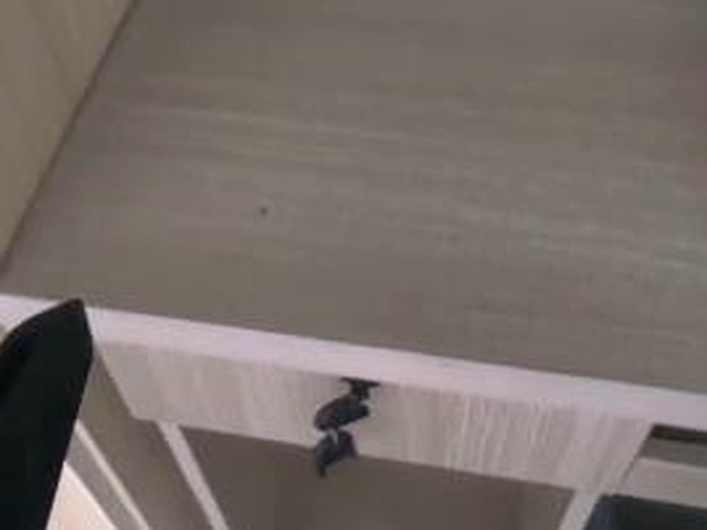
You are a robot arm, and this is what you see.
Measured from the camera, the surface at (143, 40) is 20.4 inches away.
Measured from the camera, the surface at (460, 243) is 16.6 inches away.
Measured from the camera, the surface at (397, 394) is 17.3 inches away.
Measured from the camera, the surface at (209, 291) is 16.0 inches away.
